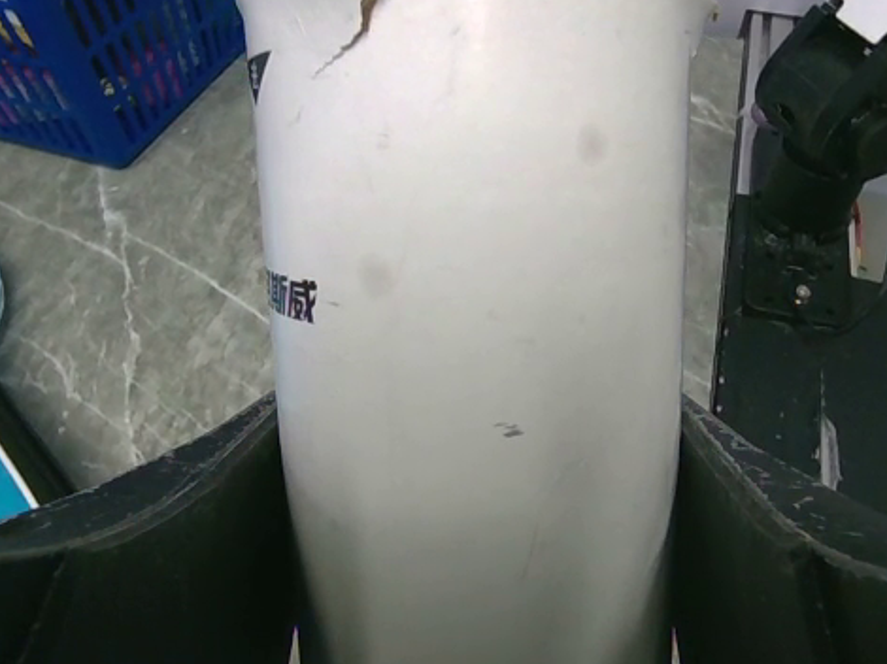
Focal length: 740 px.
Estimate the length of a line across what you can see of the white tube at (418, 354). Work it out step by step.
True size ≈ 5.5 cm
Edge pixels: (276, 354), (680, 354)
Apparent size = 680 - 276 = 404 px
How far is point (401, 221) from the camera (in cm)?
8.3
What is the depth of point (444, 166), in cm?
8.1
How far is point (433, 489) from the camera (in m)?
0.089
